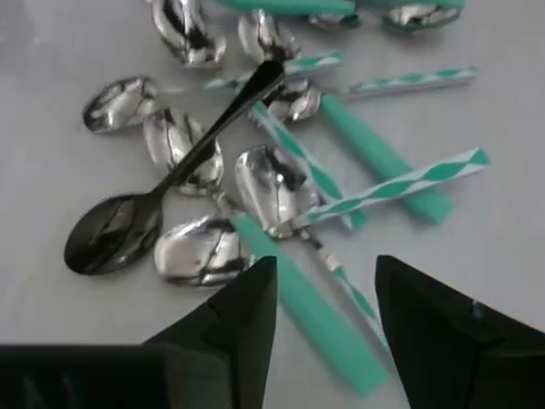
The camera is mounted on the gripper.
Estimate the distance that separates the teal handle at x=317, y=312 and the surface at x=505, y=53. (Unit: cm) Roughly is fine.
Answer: Roughly 26 cm.
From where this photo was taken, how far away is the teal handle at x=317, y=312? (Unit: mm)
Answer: That's 178 mm.
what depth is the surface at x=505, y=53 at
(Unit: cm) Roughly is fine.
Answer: Maybe 28 cm.
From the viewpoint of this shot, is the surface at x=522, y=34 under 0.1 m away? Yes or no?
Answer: No
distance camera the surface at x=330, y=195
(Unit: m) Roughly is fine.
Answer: Approximately 0.21 m.
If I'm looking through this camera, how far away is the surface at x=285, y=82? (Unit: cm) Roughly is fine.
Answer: Estimated at 24 cm.
